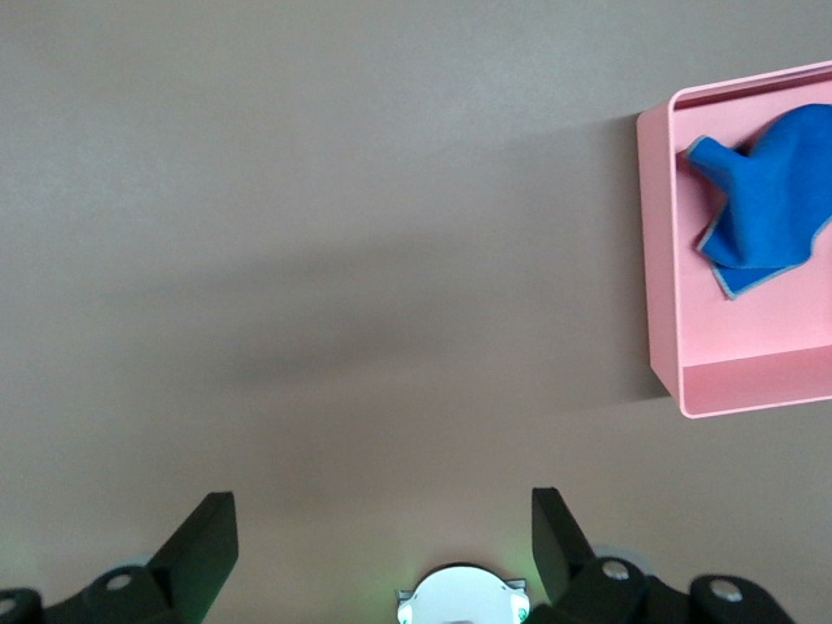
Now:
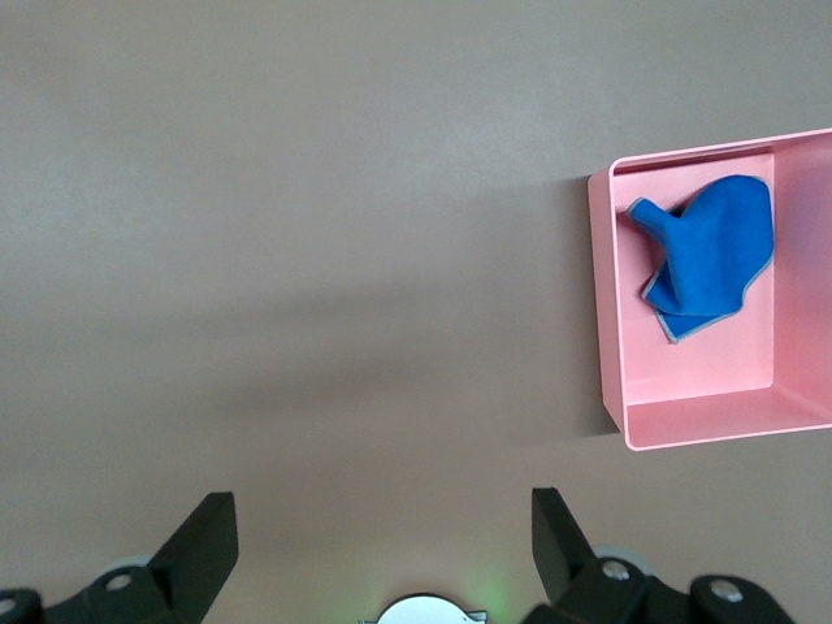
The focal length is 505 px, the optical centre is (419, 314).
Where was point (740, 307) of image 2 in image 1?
[808, 257]
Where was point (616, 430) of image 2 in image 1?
[668, 394]
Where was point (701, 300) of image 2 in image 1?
[766, 251]
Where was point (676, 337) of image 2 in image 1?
[734, 292]
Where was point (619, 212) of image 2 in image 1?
[677, 153]
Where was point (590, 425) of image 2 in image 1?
[638, 389]
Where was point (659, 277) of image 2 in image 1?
[718, 226]
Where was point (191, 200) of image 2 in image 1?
[197, 161]
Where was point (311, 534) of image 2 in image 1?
[343, 508]
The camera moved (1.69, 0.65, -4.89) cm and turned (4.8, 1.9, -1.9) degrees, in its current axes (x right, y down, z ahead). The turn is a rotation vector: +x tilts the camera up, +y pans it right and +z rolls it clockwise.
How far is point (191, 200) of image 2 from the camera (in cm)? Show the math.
In image 1: (197, 161)
Lens distortion: small
Corrected for the turn = (197, 161) rotated by (-4.8, -1.9, 1.9) degrees = (186, 197)
Disparity in x = 186 − 191 = -5 px, too small to triangulate
Depth ≈ 61.4 cm
